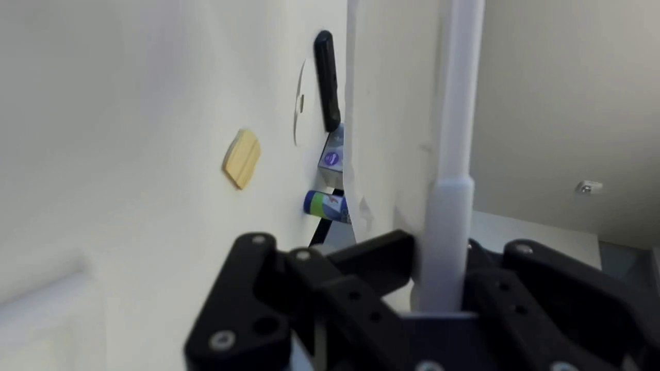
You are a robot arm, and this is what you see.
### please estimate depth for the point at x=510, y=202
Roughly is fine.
about 121 in

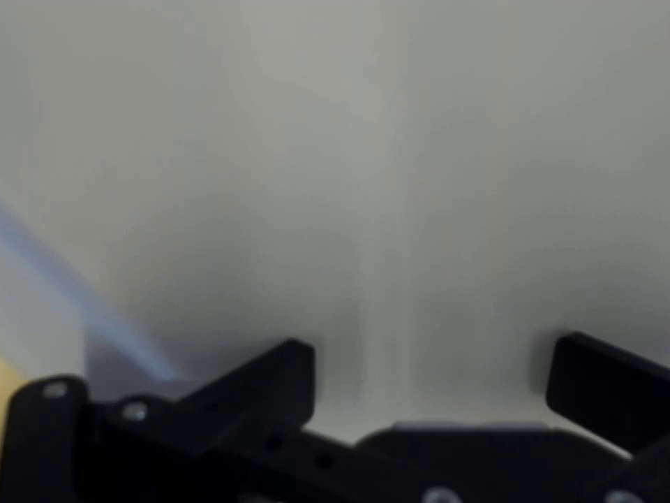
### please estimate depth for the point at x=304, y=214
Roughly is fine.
about 6 in

